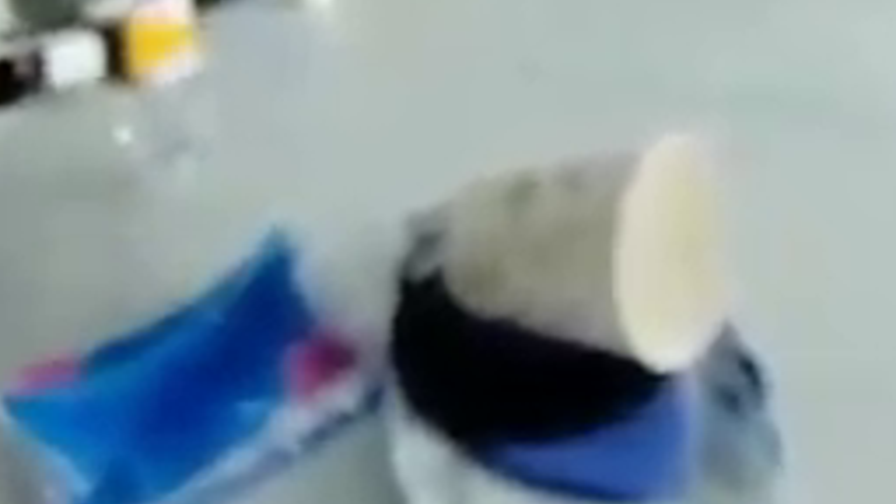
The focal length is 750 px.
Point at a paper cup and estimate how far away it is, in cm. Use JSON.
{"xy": [593, 250], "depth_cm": 19.7}
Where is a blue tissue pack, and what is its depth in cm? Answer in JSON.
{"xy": [159, 425], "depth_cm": 25.2}
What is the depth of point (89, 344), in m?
0.316
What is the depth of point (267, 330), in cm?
27.4
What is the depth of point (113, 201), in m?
0.435
